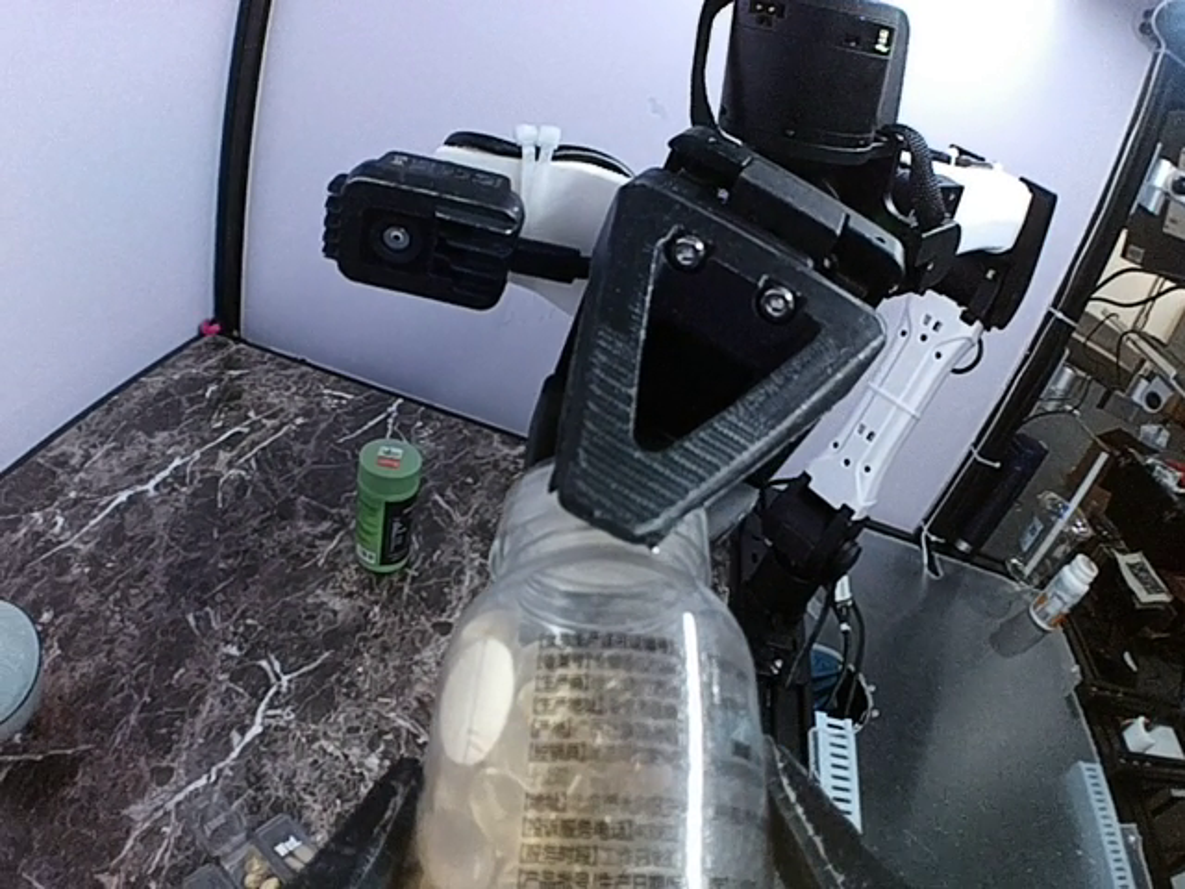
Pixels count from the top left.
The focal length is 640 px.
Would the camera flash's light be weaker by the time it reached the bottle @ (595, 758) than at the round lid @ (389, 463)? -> no
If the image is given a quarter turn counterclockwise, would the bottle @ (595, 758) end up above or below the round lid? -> above
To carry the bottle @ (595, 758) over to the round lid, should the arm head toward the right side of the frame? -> no
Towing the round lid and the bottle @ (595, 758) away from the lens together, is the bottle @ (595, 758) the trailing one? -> yes
